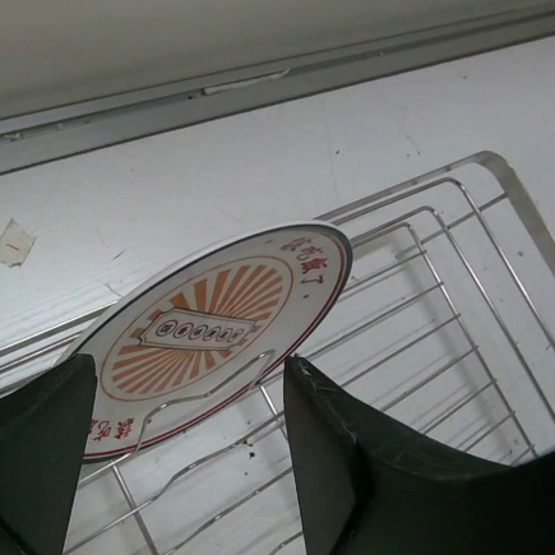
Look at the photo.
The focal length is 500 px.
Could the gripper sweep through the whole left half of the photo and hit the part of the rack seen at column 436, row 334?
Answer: no
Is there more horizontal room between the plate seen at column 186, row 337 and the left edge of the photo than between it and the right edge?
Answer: no
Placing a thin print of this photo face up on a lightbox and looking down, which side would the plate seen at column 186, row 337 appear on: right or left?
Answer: left
